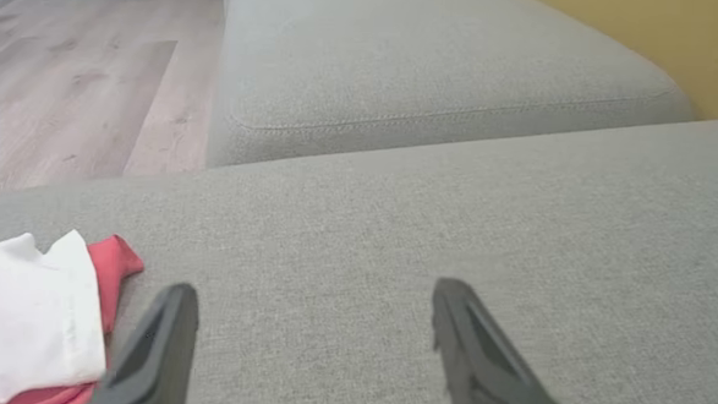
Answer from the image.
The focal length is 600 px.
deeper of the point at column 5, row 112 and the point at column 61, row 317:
The point at column 5, row 112
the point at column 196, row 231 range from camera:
0.373 meters
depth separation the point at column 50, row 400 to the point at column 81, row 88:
1.655 meters
